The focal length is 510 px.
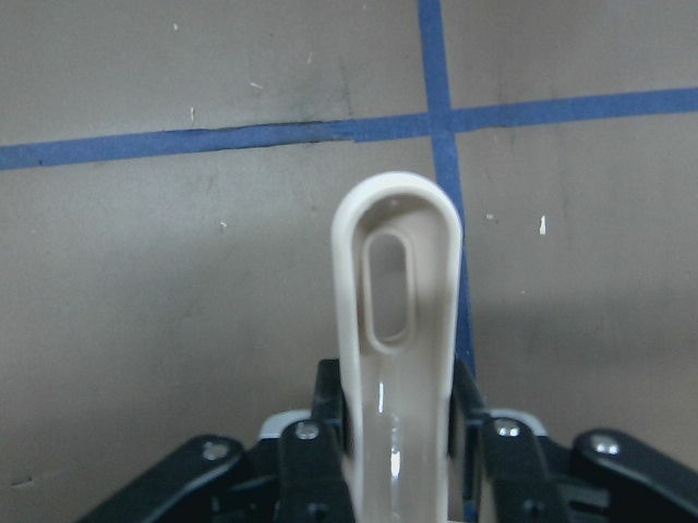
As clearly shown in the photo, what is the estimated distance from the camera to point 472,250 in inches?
8.63

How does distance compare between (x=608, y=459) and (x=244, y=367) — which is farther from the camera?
(x=244, y=367)

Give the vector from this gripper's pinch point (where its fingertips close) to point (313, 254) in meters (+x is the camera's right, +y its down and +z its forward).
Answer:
(-0.030, -0.041, 0.059)

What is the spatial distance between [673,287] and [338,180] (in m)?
0.152

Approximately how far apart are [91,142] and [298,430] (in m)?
0.170

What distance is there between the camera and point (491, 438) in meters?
0.108

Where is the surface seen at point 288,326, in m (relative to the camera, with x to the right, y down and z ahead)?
(-0.030, 0.028, 0.219)

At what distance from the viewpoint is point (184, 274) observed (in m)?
0.218

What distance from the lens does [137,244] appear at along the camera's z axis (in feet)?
0.713

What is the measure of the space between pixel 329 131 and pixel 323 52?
0.033 m

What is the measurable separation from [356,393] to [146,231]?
123mm

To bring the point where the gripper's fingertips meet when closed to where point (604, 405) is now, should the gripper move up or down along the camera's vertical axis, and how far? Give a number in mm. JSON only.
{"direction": "down", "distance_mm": 25}

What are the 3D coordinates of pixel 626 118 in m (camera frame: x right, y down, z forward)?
(0.115, -0.061, 0.218)

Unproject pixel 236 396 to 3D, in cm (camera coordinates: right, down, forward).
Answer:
(-5.3, 5.9, 22.0)

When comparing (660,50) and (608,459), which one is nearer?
(608,459)

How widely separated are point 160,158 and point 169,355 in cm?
8.4

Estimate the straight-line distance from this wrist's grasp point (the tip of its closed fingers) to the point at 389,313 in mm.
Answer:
63

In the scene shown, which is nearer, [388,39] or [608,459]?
[608,459]

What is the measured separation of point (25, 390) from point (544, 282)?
0.749 feet

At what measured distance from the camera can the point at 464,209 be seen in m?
0.219

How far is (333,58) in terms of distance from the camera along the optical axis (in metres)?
0.216

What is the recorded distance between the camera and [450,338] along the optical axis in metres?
0.154

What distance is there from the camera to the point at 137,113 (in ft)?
0.707

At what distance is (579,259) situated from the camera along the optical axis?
0.722 ft

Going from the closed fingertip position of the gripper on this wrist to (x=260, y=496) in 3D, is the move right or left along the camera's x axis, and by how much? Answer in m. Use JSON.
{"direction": "left", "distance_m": 0.031}
